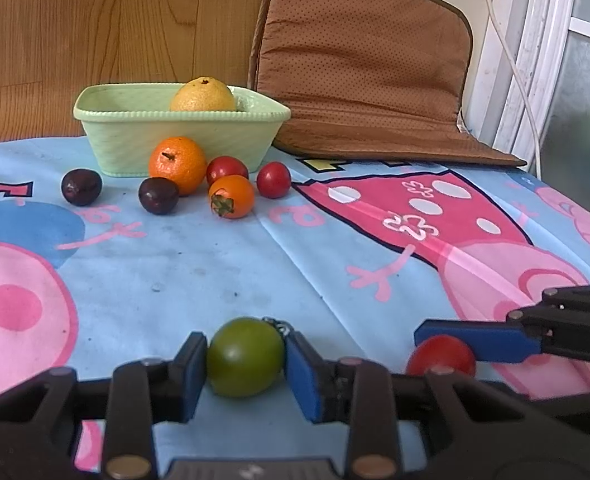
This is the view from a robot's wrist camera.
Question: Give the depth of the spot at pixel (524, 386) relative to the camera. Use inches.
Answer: 6.8 in.

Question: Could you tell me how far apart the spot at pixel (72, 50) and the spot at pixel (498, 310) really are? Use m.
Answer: 0.459 m.

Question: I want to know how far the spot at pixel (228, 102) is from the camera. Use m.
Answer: 0.382 m.

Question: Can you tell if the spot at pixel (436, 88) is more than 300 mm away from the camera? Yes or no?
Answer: Yes.

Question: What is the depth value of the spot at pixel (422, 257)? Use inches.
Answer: 10.1 in.

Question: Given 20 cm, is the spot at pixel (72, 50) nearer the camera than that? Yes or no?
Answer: No.

